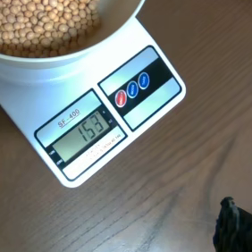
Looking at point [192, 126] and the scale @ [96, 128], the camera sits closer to the scale @ [96, 128].
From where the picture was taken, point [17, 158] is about 253 mm away.
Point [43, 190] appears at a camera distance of 256 mm.
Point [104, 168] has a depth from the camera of 275 mm.
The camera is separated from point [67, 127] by 252 mm.
